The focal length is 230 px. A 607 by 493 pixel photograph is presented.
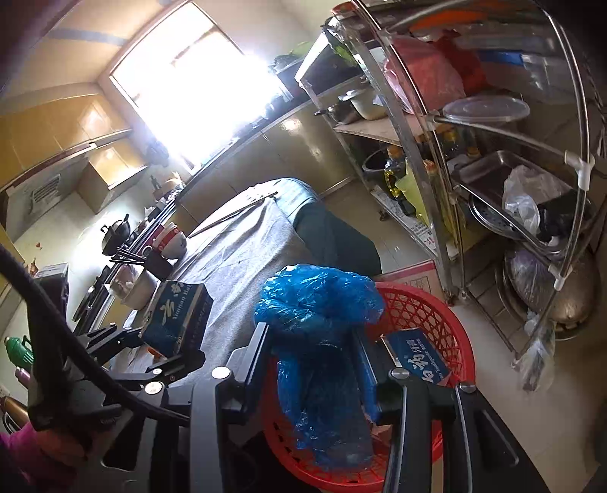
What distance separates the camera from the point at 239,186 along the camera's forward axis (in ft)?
5.332

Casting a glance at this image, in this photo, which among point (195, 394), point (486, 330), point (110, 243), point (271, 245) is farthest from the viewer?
point (110, 243)

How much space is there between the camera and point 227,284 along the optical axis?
385 millimetres

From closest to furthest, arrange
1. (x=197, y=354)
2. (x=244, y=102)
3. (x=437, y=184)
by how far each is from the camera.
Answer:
(x=197, y=354), (x=437, y=184), (x=244, y=102)

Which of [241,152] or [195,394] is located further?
[241,152]

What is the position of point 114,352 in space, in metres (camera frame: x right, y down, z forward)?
(-0.192, 0.085, 0.161)

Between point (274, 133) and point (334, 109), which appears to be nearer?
point (334, 109)

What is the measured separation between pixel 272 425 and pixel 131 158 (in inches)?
95.04

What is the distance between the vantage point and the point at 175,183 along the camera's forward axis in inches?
72.09

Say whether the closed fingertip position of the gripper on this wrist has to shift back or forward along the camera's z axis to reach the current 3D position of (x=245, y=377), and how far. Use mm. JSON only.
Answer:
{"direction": "back", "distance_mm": 51}

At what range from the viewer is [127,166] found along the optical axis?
1486 millimetres

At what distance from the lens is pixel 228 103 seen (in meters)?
1.703

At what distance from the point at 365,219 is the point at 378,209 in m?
0.100

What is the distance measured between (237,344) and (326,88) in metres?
1.742

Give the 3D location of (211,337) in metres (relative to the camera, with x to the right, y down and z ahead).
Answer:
(-0.135, 0.100, 0.301)

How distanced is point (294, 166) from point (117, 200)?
67.13 inches

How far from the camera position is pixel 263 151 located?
1495 millimetres

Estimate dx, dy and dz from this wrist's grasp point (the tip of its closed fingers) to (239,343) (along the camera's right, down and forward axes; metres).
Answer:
(-0.082, 0.056, 0.133)

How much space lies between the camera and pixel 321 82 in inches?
51.79

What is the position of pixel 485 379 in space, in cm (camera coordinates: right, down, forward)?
(49.8, 31.6, 45.4)

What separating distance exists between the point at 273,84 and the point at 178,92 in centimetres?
93.8

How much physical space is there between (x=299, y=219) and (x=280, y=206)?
10.0 centimetres

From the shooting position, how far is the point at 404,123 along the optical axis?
0.375 m

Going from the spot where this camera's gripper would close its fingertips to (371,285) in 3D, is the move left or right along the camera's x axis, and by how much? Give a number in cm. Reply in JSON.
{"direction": "right", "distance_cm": 3.6}

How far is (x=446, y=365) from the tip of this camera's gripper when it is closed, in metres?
0.178

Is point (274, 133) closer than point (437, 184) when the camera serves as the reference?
No

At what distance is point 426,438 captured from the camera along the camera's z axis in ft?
0.147
